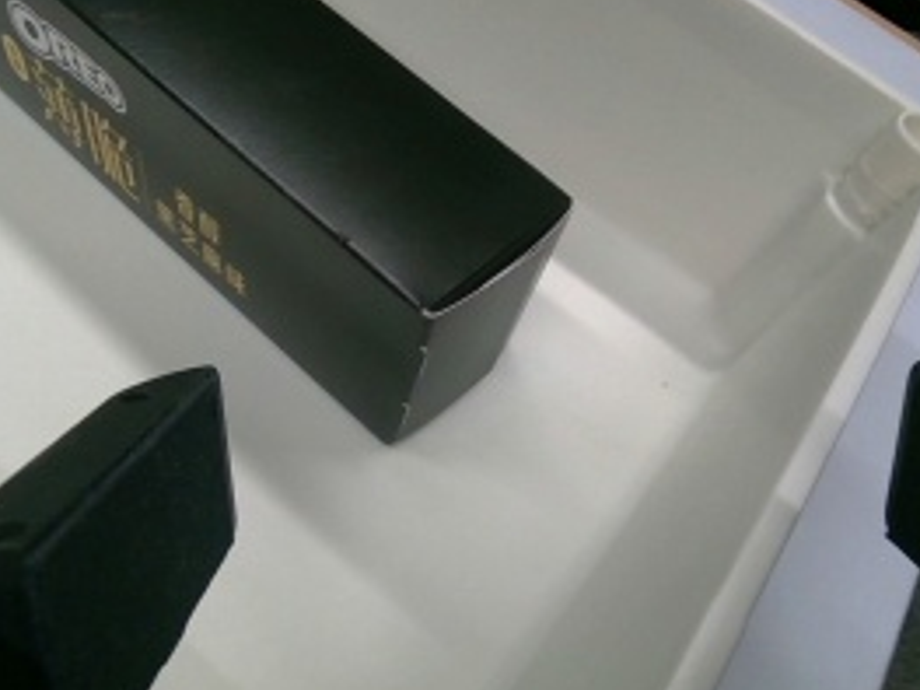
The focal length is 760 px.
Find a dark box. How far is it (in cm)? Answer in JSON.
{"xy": [334, 194], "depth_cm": 14.6}
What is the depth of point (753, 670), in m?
0.180
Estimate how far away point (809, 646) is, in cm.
18.7
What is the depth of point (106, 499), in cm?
6.6
